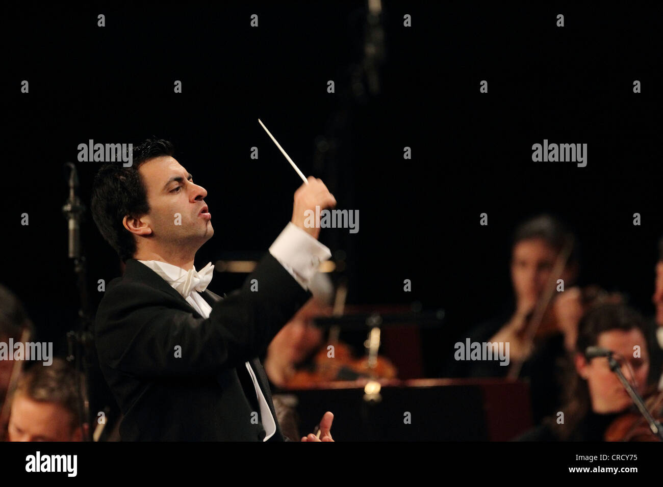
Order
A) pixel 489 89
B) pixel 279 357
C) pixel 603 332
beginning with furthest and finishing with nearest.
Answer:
pixel 489 89
pixel 279 357
pixel 603 332

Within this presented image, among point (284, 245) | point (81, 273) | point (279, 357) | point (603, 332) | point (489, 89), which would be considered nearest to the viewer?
point (284, 245)

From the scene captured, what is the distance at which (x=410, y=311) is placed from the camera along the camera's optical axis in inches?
321

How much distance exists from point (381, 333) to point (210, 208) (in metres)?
2.16

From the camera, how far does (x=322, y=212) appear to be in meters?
3.74

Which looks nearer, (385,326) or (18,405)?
(18,405)

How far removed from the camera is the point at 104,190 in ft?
13.5

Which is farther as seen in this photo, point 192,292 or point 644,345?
point 644,345

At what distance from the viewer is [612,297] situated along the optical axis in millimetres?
8398

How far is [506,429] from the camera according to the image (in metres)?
7.11

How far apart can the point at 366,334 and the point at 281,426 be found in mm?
5950

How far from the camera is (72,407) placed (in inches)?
246

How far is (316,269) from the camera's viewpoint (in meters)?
3.59

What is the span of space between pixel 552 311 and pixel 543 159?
1784mm

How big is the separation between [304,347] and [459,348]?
3.42 feet

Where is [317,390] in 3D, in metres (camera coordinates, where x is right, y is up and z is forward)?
(-0.05, -0.55, 6.53)

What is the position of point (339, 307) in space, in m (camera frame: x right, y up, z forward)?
(0.05, -0.39, 10.51)

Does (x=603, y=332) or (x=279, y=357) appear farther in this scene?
(x=279, y=357)

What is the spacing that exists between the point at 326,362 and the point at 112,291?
6468 millimetres

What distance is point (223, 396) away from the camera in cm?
369

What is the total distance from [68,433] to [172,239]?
2.41m

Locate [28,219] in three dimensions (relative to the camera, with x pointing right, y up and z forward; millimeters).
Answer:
(-1649, 129, 9508)
